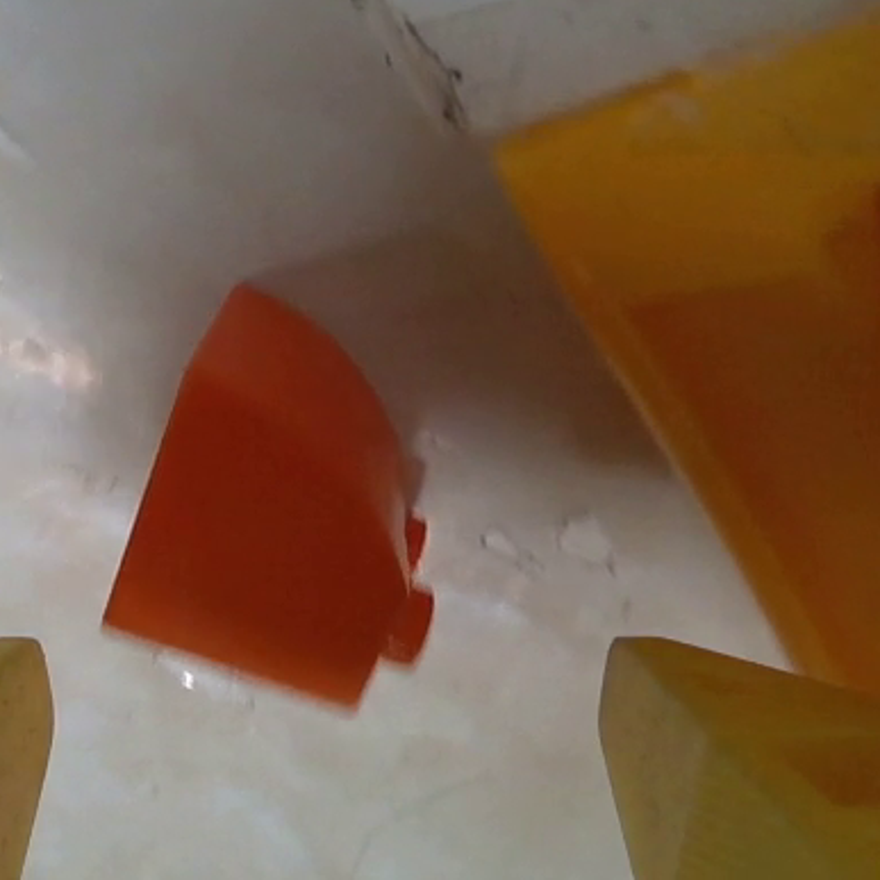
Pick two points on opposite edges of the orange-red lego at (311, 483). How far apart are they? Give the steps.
True span: about 4.0 cm
Edges: (247, 677), (352, 360)
Span in pixels = sqrt((352 - 247)^2 + (677 - 360)^2) = 334 px
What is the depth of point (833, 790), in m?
0.071
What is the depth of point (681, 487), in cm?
11.8
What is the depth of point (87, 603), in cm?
13.0
